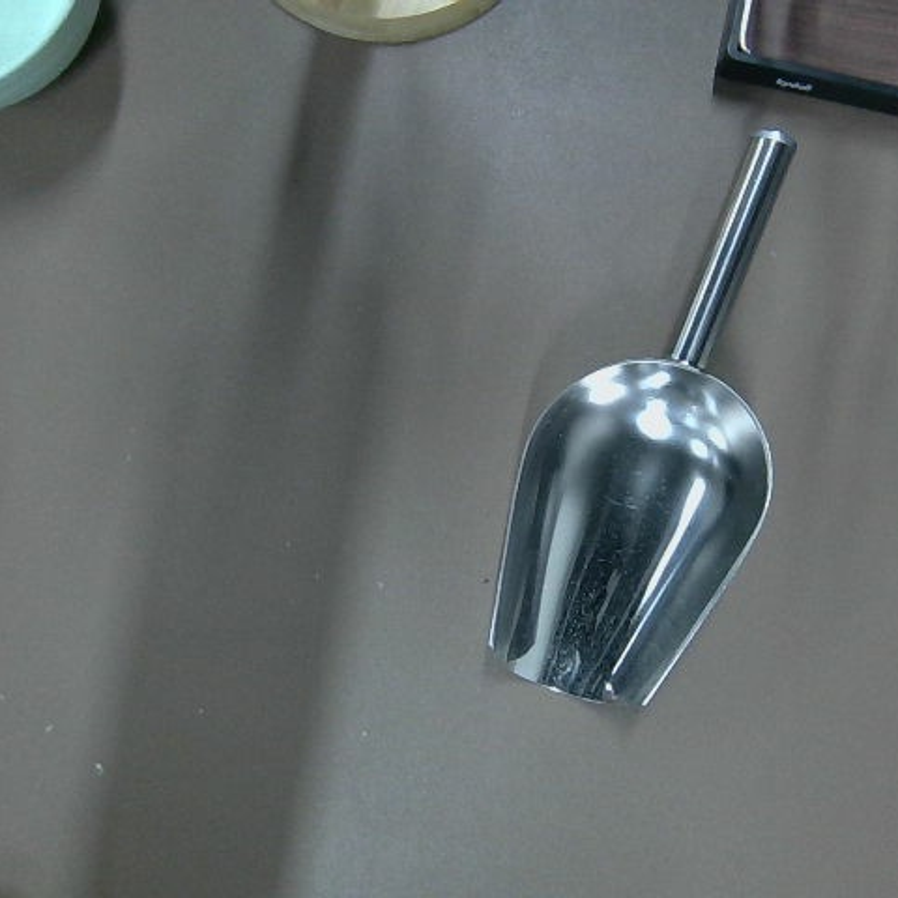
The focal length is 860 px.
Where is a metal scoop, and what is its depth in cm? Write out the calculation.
Position in the image: (646, 472)
Edge pixels: (597, 371), (770, 479)
Span in pixels = sqrt((770 - 597)**2 + (479 - 371)**2) = 204 px
Real span ~ 8.0 cm
Depth = focal length * real span / span in pixels = 860 * 8.0 / 204 = 33.7 cm
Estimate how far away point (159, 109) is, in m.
0.379
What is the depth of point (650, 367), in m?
0.334
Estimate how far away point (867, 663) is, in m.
0.377
